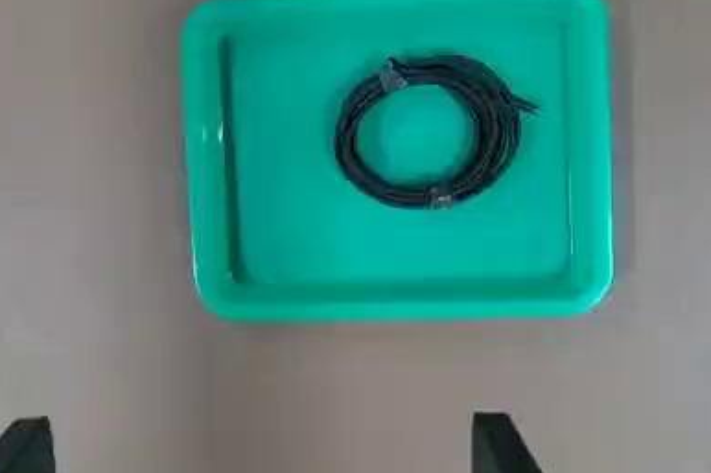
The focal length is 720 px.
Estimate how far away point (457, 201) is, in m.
0.58
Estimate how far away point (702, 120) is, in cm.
55.8
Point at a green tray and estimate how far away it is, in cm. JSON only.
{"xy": [291, 247], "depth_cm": 60.6}
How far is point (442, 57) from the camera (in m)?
0.58
